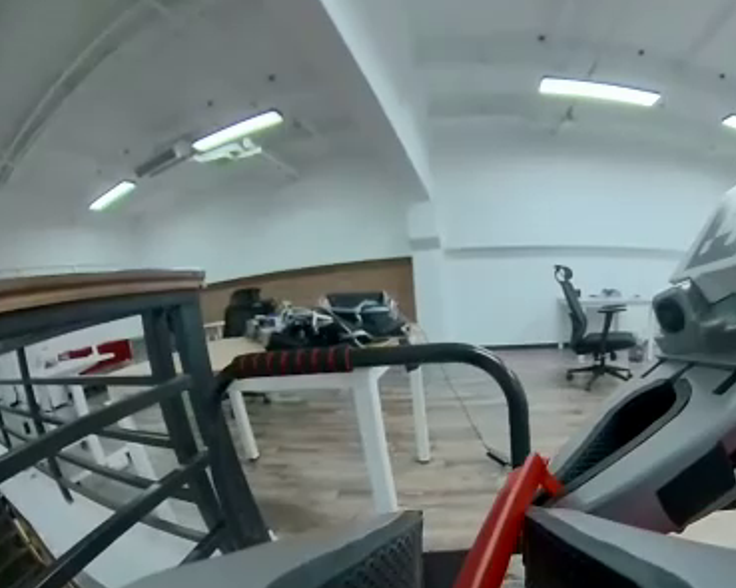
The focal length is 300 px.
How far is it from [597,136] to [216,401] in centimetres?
492.8

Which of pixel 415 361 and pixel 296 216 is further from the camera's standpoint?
pixel 296 216

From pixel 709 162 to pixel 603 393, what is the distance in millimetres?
4299

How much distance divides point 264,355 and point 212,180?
5.872 meters

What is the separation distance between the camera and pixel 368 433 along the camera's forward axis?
76.5 cm

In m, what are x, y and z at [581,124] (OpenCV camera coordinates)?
(2.631, -2.490, 3.320)

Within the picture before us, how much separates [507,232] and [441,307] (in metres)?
1.365

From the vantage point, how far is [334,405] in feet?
8.551

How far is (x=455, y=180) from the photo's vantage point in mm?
4003

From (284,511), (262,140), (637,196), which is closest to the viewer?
(284,511)

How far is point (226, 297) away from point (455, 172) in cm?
417.4

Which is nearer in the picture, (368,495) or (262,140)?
(368,495)

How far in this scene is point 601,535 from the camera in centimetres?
4.7

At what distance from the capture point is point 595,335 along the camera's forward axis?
2171mm

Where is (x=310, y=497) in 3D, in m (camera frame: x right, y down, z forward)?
(-0.339, 0.952, 1.316)

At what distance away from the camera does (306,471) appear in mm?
1568

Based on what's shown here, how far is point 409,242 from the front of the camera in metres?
4.130

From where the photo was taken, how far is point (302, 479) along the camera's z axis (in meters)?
1.488

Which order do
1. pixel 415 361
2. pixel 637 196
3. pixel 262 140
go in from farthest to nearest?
pixel 262 140
pixel 637 196
pixel 415 361

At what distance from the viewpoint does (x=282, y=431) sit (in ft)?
7.216

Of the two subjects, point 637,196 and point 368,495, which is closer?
point 368,495

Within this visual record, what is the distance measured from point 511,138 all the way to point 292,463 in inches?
173.05

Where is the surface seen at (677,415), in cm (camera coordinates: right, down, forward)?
(11.4, 4.2, 6.8)
